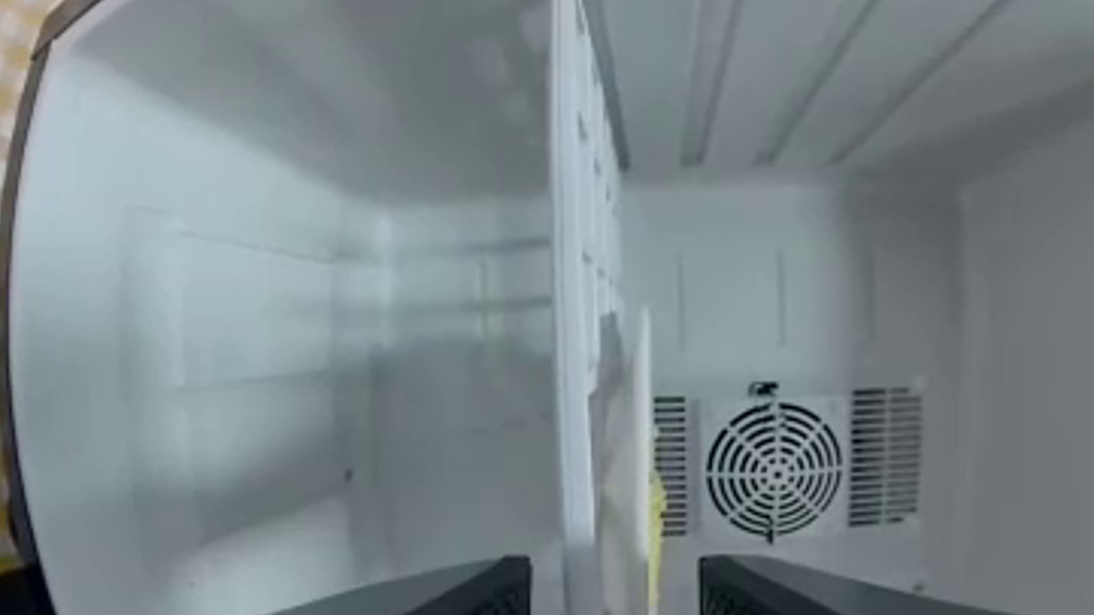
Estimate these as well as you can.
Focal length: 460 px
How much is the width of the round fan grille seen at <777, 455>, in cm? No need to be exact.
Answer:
Something like 8 cm.
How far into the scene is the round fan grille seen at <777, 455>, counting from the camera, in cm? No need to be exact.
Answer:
Close to 25 cm.
